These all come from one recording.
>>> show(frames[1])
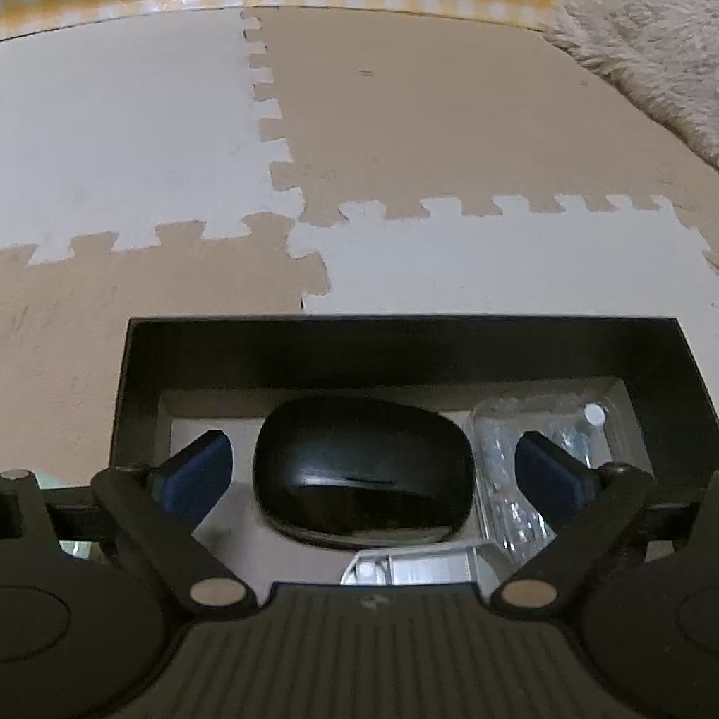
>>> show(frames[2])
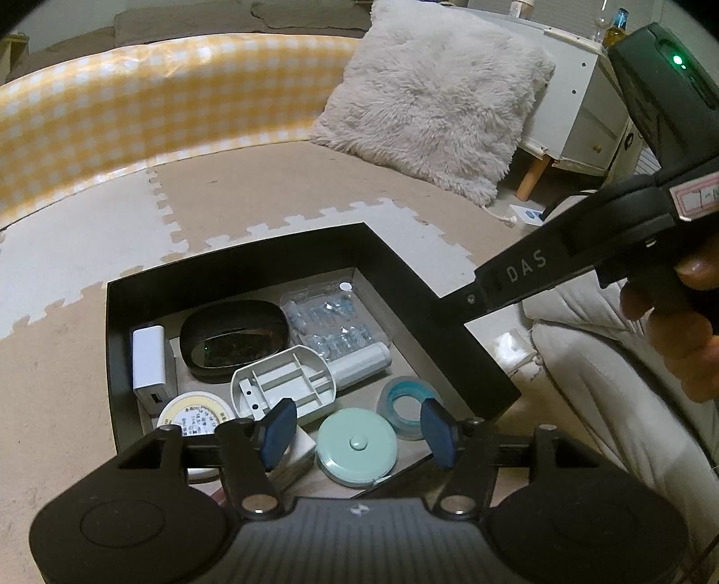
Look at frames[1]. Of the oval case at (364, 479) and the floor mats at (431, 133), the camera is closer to the oval case.
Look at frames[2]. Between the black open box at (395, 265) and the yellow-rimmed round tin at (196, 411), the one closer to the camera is the yellow-rimmed round tin.
